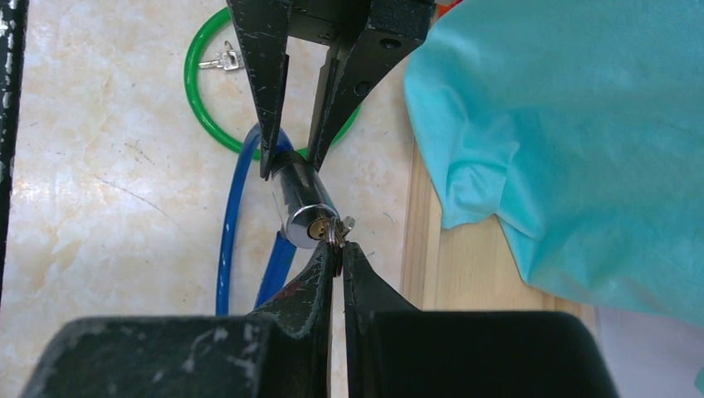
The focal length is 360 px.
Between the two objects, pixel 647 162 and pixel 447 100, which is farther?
pixel 447 100

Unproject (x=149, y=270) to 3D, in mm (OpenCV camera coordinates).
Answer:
(-192, 65, 337)

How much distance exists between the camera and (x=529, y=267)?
47.9 cm

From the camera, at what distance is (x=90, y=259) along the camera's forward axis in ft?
1.055

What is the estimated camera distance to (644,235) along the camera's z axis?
33.8 centimetres

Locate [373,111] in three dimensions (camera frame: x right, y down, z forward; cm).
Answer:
(2.6, -11.0, 44.1)

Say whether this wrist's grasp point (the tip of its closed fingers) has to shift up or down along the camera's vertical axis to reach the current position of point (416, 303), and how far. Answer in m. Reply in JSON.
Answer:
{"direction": "down", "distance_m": 0.090}

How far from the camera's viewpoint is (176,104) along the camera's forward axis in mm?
362

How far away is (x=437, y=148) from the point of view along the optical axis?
15.67 inches

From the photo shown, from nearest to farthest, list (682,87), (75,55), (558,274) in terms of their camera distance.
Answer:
1. (682,87)
2. (75,55)
3. (558,274)

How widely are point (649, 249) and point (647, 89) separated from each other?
15.6 cm

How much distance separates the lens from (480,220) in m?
0.455

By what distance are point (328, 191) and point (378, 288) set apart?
317 millimetres

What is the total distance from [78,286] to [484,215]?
0.433 metres

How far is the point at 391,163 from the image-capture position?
0.441m

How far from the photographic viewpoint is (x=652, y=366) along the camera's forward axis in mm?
485

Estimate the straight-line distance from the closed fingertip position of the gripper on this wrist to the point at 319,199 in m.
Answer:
0.025

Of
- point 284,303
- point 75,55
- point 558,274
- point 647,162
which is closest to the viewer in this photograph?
point 284,303

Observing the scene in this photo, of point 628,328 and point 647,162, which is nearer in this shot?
point 647,162

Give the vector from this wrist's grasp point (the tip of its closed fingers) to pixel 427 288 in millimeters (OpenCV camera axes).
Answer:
(84, 71, 231)

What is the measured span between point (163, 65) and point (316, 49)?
0.167 metres

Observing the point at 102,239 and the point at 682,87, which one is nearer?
the point at 682,87

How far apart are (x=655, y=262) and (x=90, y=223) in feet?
1.704

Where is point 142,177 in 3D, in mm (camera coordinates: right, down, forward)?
(-202, -24, 344)

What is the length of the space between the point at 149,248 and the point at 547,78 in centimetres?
39.5

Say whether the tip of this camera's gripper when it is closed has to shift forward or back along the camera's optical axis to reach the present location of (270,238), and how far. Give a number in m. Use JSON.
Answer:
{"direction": "forward", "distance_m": 0.231}

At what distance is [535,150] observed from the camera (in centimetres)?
41.8
